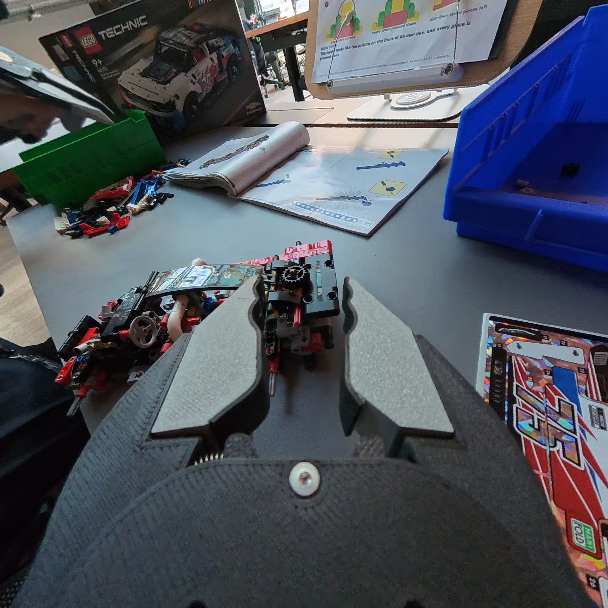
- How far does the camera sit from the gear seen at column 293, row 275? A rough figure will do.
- 18 centimeters
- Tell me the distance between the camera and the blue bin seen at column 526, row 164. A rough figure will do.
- 29 centimeters
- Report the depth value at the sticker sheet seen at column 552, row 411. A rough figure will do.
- 14 centimeters
